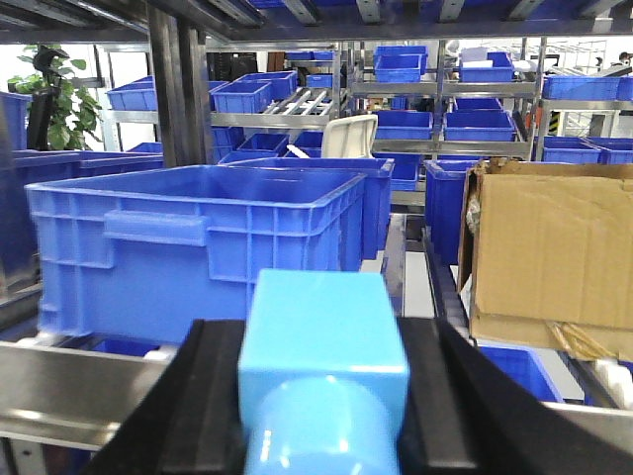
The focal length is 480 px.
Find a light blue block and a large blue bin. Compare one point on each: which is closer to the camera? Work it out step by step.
Light blue block: at (323, 366), depth ≈ 8.7 cm
Large blue bin: at (377, 202), depth ≈ 84.5 cm
Compare the depths: 8.7 < 84.5
Answer: light blue block
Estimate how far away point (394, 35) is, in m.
1.105
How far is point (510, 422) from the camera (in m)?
0.075
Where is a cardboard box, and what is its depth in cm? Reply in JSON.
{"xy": [548, 254], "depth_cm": 50.9}
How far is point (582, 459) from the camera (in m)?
0.065
